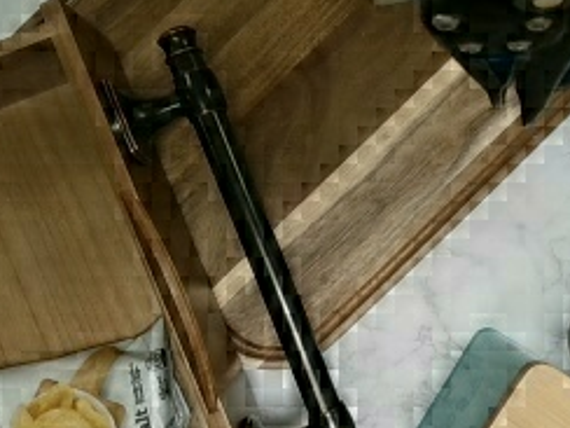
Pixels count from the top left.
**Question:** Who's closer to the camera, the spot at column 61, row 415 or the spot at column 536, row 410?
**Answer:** the spot at column 536, row 410

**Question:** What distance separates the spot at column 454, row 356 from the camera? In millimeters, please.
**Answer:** ~519 mm

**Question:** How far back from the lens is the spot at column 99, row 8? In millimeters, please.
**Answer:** ~533 mm

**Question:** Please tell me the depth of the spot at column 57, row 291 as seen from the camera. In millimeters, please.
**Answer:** ~520 mm

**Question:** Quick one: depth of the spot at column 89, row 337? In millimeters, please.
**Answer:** ~517 mm

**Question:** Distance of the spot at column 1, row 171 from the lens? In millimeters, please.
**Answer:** ~527 mm

